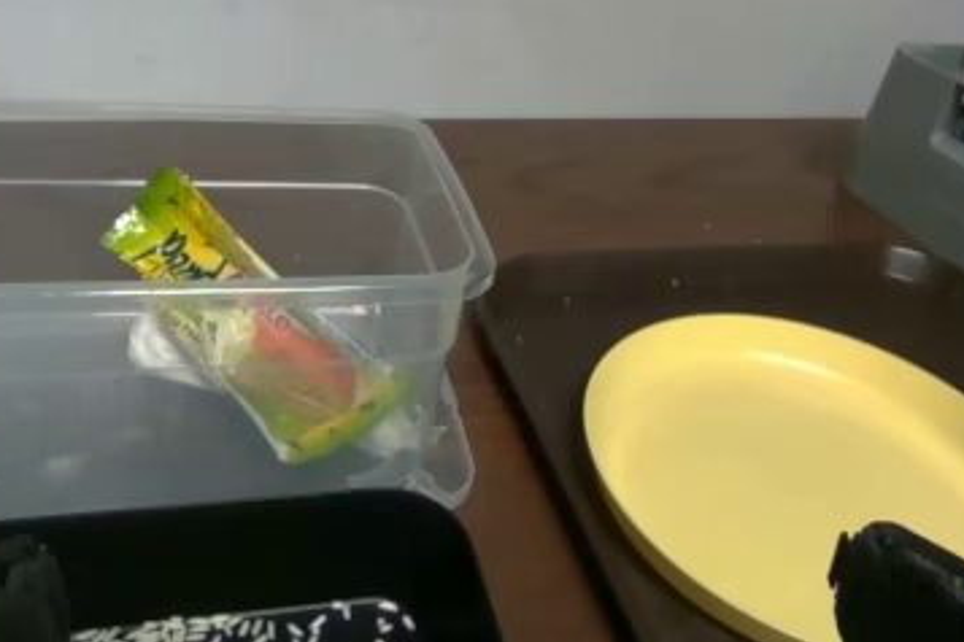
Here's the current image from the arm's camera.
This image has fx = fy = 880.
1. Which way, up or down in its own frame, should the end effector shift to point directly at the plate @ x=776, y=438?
down
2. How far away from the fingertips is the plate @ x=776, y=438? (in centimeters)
31.0 centimeters
